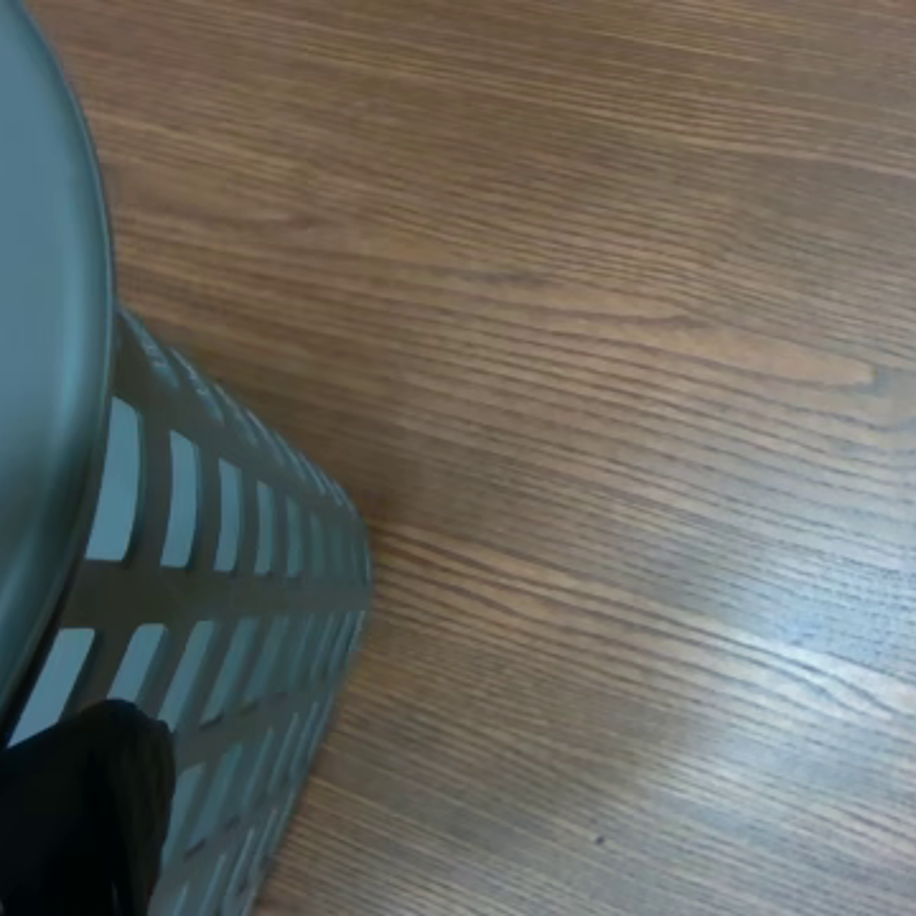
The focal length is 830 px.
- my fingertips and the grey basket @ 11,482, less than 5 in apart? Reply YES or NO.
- YES
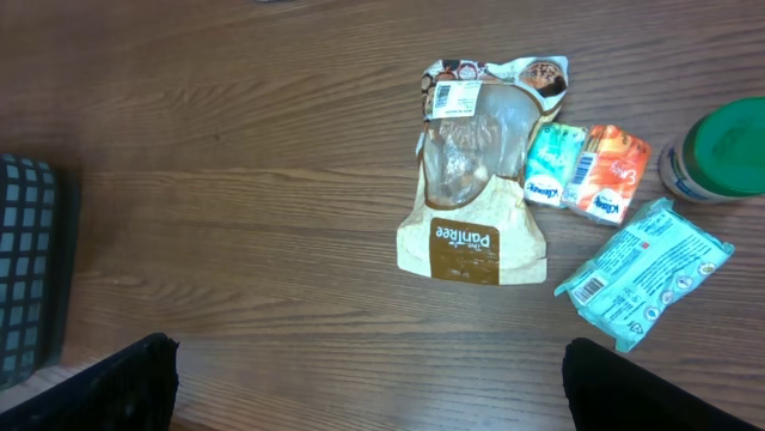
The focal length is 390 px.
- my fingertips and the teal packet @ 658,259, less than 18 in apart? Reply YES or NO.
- YES
